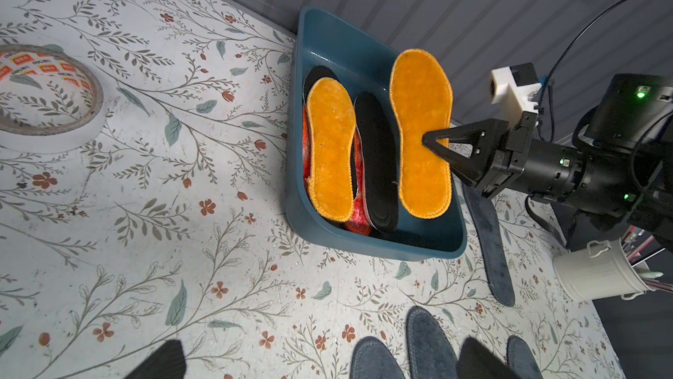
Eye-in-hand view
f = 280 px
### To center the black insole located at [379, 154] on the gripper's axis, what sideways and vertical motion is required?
right 9 centimetres, down 5 centimetres

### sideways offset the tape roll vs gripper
left 26 centimetres

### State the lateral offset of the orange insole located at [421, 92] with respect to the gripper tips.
right 14 centimetres

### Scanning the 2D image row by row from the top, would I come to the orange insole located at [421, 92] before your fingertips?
yes

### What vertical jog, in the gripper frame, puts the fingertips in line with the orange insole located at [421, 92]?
up 3 centimetres

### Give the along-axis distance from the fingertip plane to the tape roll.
20 centimetres

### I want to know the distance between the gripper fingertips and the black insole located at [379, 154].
34 centimetres

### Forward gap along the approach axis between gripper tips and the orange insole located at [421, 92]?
33 centimetres

